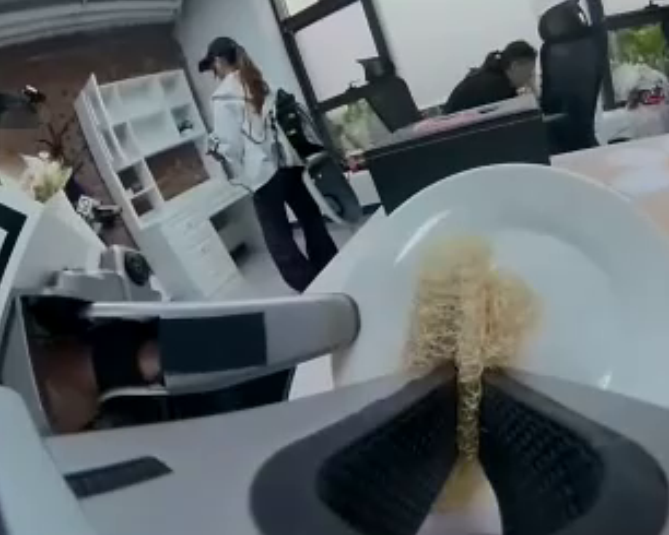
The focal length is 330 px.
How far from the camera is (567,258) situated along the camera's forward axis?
10.6 centimetres

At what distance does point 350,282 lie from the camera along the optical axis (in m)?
0.154

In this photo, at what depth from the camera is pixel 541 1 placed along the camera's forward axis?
1.295 m

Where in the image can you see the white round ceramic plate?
(595,274)

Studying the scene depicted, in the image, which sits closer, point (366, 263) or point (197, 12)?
point (366, 263)

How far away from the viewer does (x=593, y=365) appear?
0.321 feet

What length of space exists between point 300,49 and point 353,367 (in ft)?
10.904

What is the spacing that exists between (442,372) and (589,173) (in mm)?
330

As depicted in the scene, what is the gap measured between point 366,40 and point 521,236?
2.957 m

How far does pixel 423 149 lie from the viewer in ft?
1.075

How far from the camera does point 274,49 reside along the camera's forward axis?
2695 millimetres

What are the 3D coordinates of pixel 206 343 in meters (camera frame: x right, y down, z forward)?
(-0.044, 0.026, 0.119)

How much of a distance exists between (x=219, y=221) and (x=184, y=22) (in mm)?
2057

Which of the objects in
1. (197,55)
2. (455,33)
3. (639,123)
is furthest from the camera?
(197,55)

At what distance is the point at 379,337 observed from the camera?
143 millimetres

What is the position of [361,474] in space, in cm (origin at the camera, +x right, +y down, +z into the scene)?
(0.3, 4.4, 6.9)

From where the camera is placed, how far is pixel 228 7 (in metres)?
2.673

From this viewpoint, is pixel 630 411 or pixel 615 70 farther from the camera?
pixel 615 70
